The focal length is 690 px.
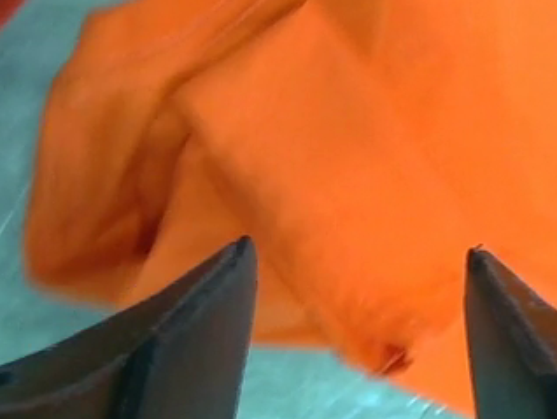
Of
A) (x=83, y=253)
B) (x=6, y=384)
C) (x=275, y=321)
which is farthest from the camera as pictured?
(x=275, y=321)

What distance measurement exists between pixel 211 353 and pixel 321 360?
20.4 centimetres

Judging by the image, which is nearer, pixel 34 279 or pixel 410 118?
pixel 34 279

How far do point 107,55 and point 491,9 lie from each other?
0.161 metres

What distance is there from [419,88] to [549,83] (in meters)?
0.076

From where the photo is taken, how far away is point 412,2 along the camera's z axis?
0.270 meters

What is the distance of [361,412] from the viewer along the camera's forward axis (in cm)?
33.2

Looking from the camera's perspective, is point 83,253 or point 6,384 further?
point 83,253

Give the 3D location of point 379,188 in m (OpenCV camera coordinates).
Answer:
(0.042, -0.009, 0.279)

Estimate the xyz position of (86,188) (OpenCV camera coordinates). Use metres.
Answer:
(-0.064, -0.007, 0.244)

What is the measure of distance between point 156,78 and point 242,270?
12.1 centimetres

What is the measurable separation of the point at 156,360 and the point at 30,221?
0.167 metres

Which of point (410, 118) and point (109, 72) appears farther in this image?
point (410, 118)

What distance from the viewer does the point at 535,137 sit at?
0.320 meters

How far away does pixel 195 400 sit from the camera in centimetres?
10.8

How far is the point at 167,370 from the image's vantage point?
0.095m

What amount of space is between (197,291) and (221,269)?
0.57 inches

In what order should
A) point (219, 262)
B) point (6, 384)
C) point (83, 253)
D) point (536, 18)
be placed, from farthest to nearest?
point (536, 18), point (83, 253), point (219, 262), point (6, 384)

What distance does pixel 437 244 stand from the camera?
29.6 centimetres

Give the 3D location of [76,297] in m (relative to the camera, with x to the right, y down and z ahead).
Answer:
(-0.070, 0.030, 0.255)

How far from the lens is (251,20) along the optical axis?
0.803ft

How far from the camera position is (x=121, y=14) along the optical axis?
0.231 meters

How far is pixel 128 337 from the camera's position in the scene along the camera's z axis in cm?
9.7
